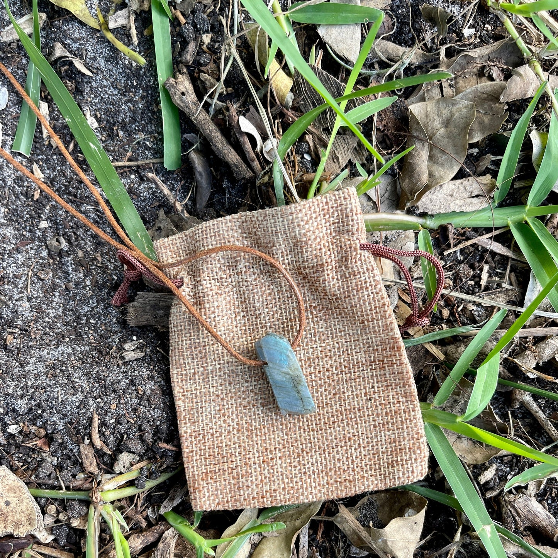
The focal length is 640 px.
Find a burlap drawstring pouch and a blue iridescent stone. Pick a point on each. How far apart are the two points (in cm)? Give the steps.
Burlap drawstring pouch: pixel (325, 353), depth ≈ 23.2 cm
Blue iridescent stone: pixel (284, 375), depth ≈ 22.2 cm
Offset in the image plane ≈ 1.6 cm
Depth offset = 23.2 - 22.2 = 1.0 cm
Distance = sqrt(offset in the image plane^2 + depth offset^2) = sqrt(1.6^2 + 1.0^2) = 1.9 cm
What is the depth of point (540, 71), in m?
0.258
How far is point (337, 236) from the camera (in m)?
0.227
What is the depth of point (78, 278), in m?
0.237
